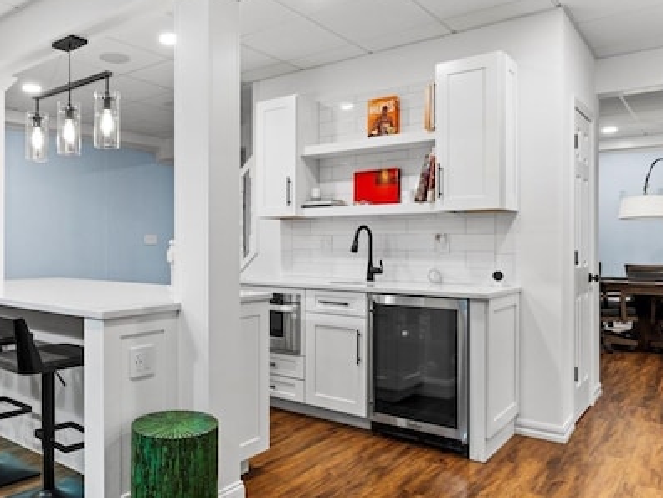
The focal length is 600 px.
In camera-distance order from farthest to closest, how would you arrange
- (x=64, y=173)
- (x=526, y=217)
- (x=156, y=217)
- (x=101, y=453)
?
(x=156, y=217)
(x=64, y=173)
(x=526, y=217)
(x=101, y=453)

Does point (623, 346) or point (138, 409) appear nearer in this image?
point (138, 409)

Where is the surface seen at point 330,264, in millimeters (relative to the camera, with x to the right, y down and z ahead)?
(-21, 118, 4688)

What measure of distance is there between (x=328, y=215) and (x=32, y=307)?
244 centimetres

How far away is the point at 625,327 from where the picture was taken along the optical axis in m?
8.42

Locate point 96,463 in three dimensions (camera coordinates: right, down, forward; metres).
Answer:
(-0.92, 0.84, 2.22)

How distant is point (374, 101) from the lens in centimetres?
440

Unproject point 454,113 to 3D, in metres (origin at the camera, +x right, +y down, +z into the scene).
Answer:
(0.73, -0.83, 3.78)

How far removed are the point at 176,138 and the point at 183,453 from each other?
52.1 inches

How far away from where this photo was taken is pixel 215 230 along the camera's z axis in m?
2.47

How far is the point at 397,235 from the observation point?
4426mm

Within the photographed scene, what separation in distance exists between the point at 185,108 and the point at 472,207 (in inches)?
76.4

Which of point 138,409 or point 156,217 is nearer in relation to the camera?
point 138,409

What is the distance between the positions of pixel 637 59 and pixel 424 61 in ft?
5.19

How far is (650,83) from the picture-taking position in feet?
14.9

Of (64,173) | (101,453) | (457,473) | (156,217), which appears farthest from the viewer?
(156,217)

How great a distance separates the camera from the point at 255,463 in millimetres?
3163

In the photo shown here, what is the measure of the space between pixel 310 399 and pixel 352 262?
3.74 feet

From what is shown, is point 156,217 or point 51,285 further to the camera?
point 156,217

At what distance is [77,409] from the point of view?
2746 mm

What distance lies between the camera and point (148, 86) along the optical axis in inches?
200

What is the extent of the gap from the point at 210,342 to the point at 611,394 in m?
3.82

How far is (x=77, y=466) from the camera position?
9.18 feet
